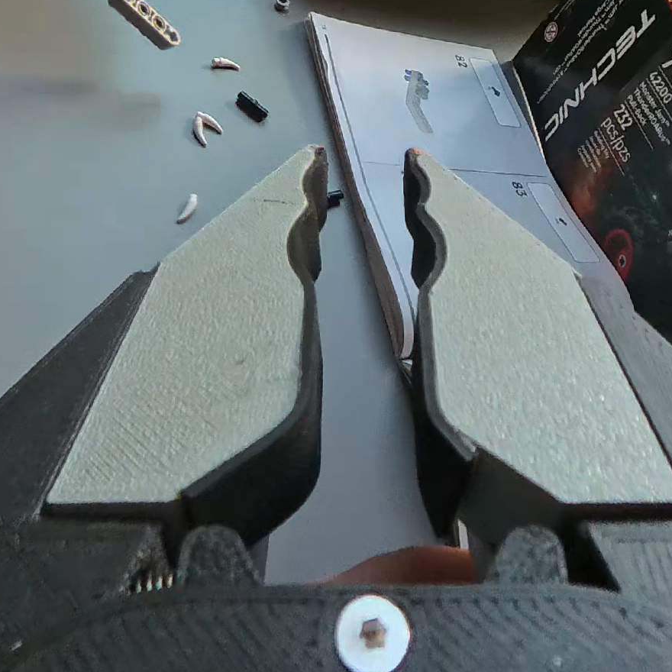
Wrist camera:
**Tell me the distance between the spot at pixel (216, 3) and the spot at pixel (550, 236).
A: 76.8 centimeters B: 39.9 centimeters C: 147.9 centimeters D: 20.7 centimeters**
D: 20.7 centimeters

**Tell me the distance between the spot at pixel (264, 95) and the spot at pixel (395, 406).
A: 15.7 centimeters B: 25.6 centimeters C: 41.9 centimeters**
A: 15.7 centimeters

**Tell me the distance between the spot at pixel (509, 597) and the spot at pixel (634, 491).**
2.1 centimeters

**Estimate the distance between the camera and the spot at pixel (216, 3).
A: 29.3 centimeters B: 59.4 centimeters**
A: 29.3 centimeters

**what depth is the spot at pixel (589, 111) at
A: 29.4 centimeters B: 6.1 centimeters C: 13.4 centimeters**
A: 29.4 centimeters

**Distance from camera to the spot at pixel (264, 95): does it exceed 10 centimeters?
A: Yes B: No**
A: Yes

